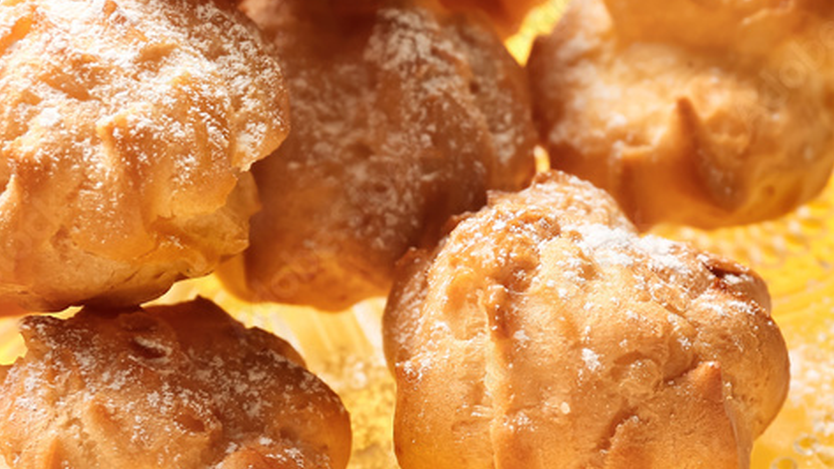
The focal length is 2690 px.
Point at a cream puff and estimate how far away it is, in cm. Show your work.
Pixel: (579, 367)
Edge pixels: (385, 325), (776, 413)
Apparent size = √((776 − 385)² + (413 − 325)²) = 401 px
Physical size ≈ 5.6 cm
Distance = focal length × physical size ÷ apparent size = 2690 × 5.6 ÷ 401 = 37.6 cm
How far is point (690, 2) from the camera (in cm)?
41.1
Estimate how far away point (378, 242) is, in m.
0.391
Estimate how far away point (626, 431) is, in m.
0.370
